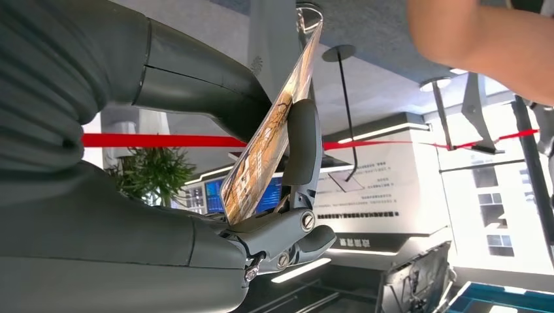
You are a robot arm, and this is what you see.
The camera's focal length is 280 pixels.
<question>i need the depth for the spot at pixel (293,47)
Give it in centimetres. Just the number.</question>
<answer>137.5</answer>
